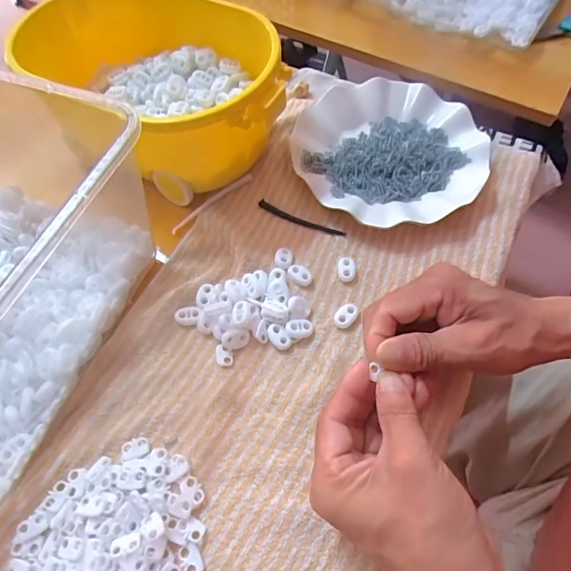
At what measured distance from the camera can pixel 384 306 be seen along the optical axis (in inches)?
10.88

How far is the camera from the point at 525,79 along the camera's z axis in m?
0.531

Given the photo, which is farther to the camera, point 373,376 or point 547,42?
point 547,42

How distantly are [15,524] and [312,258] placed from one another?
28.3 cm

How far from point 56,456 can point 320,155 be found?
0.329m

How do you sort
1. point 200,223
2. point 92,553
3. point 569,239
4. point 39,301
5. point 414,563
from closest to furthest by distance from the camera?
point 414,563 < point 92,553 < point 39,301 < point 200,223 < point 569,239

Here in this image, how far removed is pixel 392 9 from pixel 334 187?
0.343 metres

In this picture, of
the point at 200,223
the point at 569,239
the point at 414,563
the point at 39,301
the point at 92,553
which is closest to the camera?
the point at 414,563

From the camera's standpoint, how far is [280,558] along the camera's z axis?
26.4cm

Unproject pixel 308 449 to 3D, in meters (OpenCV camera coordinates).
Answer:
(0.016, 0.115, 0.295)

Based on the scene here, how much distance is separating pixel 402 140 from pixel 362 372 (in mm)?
265

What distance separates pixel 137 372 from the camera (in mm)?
325

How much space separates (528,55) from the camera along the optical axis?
1.699 feet

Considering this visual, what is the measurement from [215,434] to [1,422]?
0.145 meters

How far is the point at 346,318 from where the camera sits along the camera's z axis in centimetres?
33.8

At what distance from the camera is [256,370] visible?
32.3 cm

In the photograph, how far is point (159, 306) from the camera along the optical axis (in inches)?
13.50

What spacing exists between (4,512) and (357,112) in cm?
45.5

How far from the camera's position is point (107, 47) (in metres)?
0.444

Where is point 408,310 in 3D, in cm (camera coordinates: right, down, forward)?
(7.9, 1.6, 27.1)

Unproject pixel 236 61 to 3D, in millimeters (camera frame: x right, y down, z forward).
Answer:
(-48, -222, 418)

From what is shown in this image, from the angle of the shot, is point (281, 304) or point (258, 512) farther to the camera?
point (281, 304)

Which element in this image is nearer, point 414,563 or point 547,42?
point 414,563
